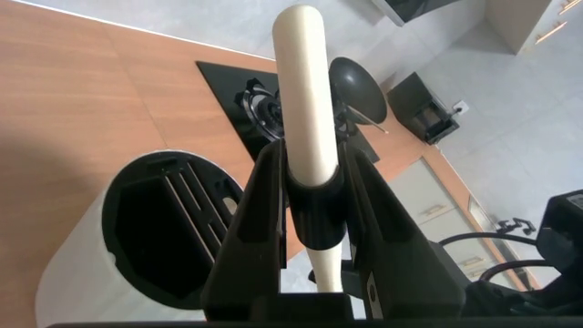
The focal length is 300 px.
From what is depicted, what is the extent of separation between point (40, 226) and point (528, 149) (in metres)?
2.300

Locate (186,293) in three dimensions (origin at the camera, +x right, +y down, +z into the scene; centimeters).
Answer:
(-7.3, 8.8, 20.5)

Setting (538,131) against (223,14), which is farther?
(538,131)

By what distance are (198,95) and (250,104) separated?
140mm

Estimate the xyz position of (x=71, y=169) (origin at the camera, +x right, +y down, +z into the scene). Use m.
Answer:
(-0.265, 0.002, 0.356)

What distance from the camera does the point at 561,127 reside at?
168.9 cm

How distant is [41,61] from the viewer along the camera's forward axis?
0.392 metres

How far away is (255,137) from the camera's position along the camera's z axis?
2.206ft

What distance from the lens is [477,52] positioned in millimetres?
1835

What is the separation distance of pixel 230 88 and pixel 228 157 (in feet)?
0.661

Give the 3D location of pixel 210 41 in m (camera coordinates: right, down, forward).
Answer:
(-0.201, -0.316, 0.746)

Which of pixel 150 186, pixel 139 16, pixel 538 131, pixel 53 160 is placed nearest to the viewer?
pixel 150 186

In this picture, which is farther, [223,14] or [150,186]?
[223,14]

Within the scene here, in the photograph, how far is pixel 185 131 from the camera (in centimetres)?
51.9

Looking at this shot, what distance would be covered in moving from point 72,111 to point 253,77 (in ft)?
1.501

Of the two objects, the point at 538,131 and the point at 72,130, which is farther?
the point at 538,131

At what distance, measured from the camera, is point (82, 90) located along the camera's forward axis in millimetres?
414

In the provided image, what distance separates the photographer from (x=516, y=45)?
1.742m

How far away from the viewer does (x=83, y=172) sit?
1.193 feet

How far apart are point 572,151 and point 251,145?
1.952 metres

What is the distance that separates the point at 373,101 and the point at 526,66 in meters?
1.287

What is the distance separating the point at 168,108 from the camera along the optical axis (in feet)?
1.697

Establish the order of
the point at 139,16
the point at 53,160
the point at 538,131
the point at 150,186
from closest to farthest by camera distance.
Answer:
the point at 150,186 → the point at 53,160 → the point at 139,16 → the point at 538,131
